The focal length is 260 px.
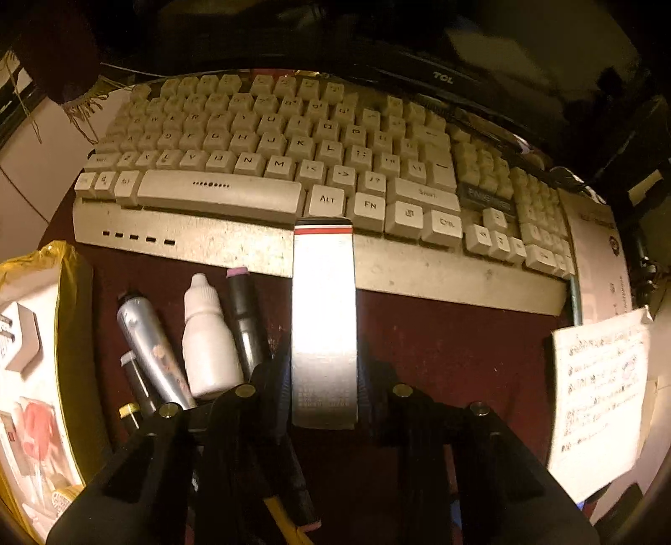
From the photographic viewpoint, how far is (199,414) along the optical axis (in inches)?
2.82

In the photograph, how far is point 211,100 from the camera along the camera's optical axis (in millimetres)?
144

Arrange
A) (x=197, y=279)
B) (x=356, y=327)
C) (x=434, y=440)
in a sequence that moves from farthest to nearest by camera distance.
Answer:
(x=197, y=279) > (x=356, y=327) > (x=434, y=440)

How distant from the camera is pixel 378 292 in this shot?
0.477 feet

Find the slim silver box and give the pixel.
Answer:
(324, 319)

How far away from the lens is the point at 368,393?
0.262 feet

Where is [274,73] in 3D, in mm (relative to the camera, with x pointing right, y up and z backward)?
(-39, 165, -160)

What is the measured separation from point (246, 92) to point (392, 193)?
0.134m

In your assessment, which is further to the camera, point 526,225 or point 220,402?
point 526,225

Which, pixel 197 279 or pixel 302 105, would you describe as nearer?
pixel 197 279

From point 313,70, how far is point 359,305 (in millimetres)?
185

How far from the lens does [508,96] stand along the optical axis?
138mm

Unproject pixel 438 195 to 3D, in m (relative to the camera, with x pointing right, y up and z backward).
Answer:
(0.072, 0.050, -0.145)

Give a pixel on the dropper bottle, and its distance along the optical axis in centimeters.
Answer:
(208,336), 10.5 centimeters

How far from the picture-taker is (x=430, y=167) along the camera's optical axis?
0.499 ft

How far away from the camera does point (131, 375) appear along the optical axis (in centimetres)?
9.9

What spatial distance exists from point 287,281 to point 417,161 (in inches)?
4.47

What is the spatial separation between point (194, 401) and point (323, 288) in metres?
0.077

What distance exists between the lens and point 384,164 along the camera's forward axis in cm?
14.5
